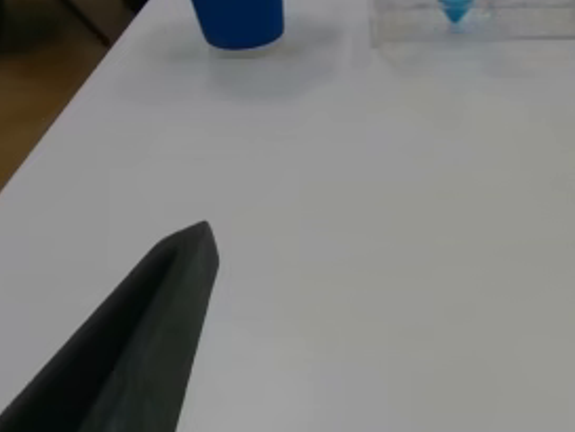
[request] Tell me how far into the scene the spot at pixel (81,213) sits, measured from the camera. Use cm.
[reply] around 39.4 cm
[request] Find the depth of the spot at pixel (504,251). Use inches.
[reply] around 12.6 in
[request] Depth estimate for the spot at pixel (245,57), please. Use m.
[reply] around 0.517 m
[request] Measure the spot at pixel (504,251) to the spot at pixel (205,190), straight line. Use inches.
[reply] around 6.7 in
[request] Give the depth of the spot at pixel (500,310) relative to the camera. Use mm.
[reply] around 292 mm
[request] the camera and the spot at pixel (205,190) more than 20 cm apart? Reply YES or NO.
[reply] YES
